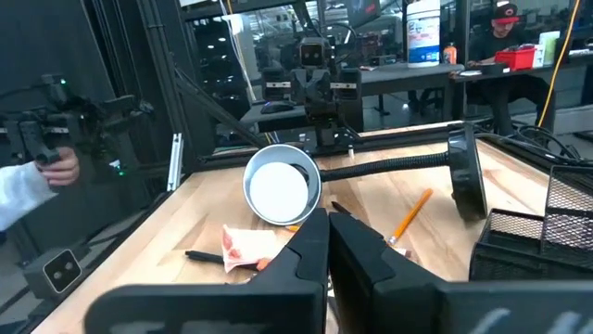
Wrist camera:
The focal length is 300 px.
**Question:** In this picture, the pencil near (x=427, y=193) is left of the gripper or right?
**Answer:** Right.

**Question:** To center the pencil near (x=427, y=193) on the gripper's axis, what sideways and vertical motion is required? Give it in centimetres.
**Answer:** 20 centimetres to the right / 16 centimetres down.

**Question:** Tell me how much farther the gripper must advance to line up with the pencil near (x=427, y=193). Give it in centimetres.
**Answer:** Around 35 centimetres.

